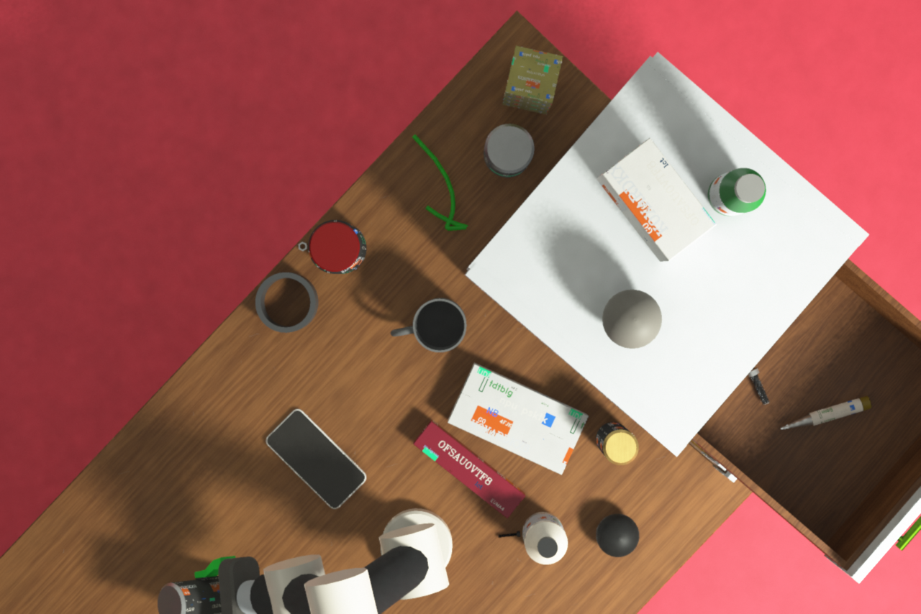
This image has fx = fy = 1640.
| far object the bolt at pixel 758,385 vs the can at pixel 616,443 | can |
| depth of the ball at pixel 632,318 (centimetres) | 181 |
| pixel 796,205 or pixel 873,612 in front | pixel 796,205 |
| more distant of pixel 448,323 / pixel 353,584 | pixel 448,323 |
